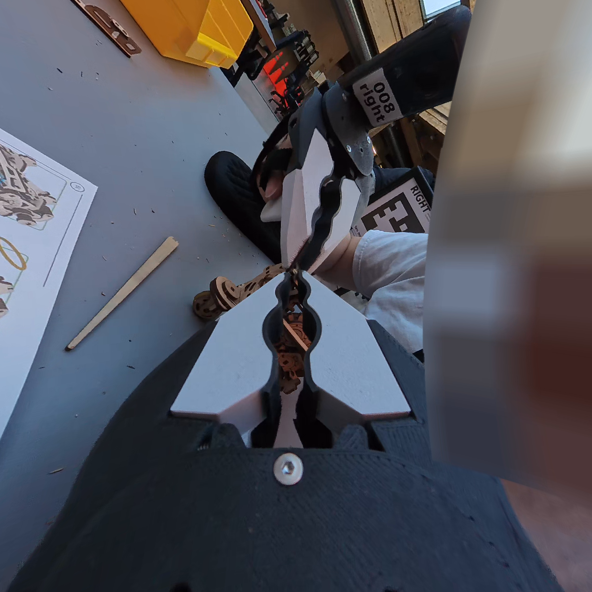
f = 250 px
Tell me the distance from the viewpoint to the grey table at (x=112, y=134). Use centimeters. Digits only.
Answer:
18.6
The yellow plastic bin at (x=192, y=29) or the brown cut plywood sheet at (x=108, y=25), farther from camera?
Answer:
yellow plastic bin
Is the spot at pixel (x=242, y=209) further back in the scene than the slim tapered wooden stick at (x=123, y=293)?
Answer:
Yep
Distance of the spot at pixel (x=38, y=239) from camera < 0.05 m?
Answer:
Nope
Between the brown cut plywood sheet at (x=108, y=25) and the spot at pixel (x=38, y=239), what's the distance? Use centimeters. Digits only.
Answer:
26.1
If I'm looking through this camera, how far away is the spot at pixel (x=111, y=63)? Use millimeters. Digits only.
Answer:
222
